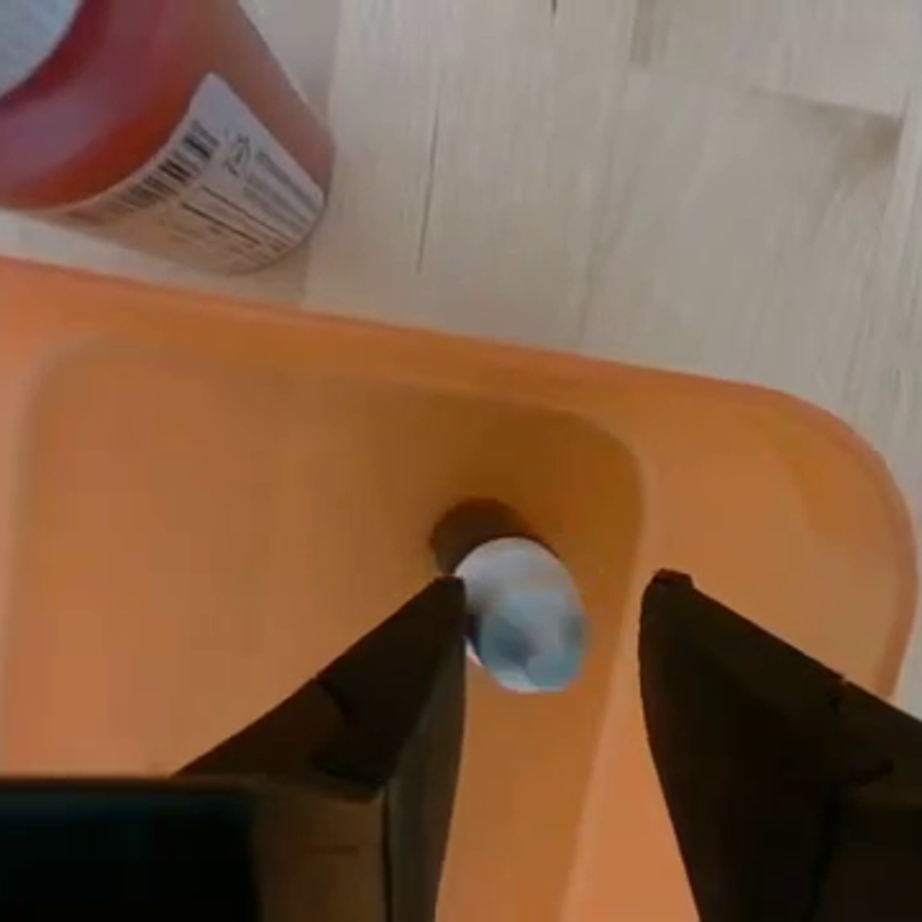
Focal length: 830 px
How far are the pincers' tips from the red bottle located at (42,116)? Answer: 7.9 cm.
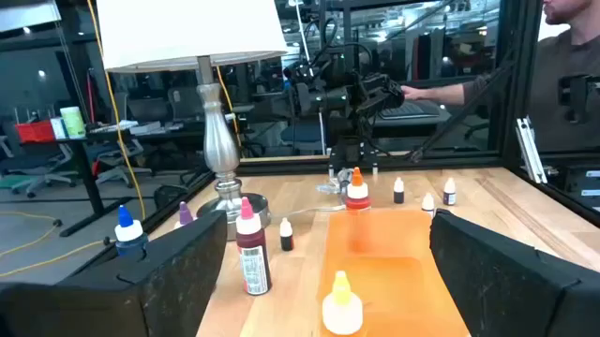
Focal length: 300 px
How far are the pincers' tips from the tray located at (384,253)? Answer: 33.1 cm.
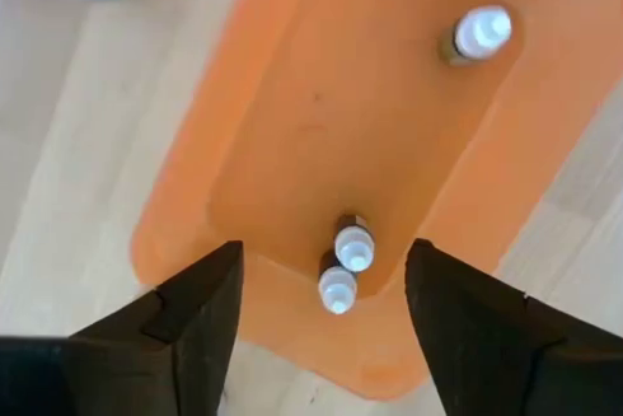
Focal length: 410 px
How far are the pincers' tips from the orange rectangular plastic tray located at (376,125)? Answer: 11.7 cm.
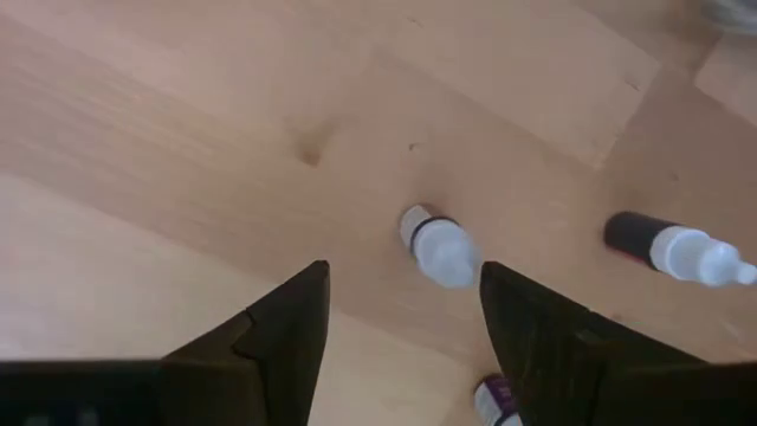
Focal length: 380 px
How far are the pincers' tips from the pale-capped bottle located at (437,246)? Answer: 1.2 cm.
